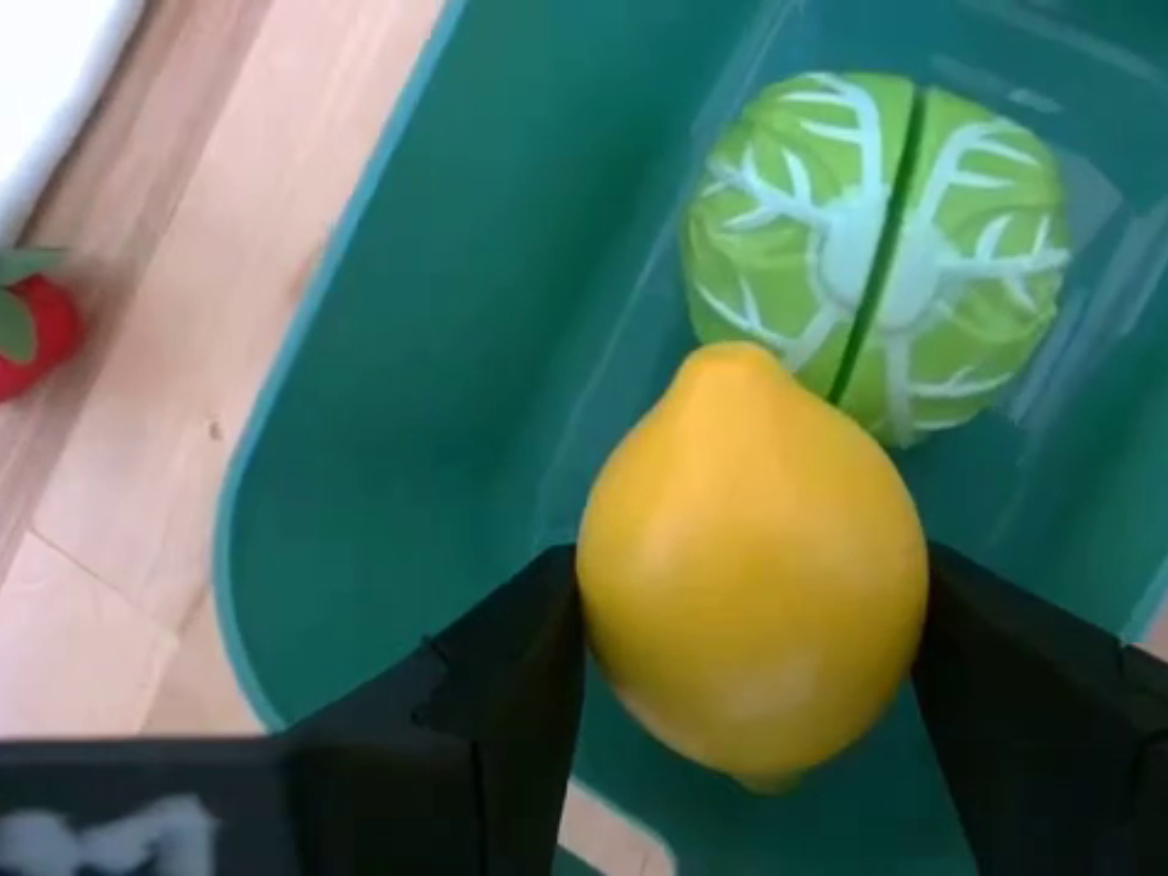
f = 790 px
Input: Test: the yellow oval toy lemon at (753, 585) width greater than 27 millimeters? (Y/N)
Output: Y
Input: The white cloth at (1, 64) and the yellow oval toy lemon at (753, 585): distance in mm? Reply in plain English.
Output: Straight-line distance, the white cloth at (1, 64) to the yellow oval toy lemon at (753, 585): 201 millimeters.
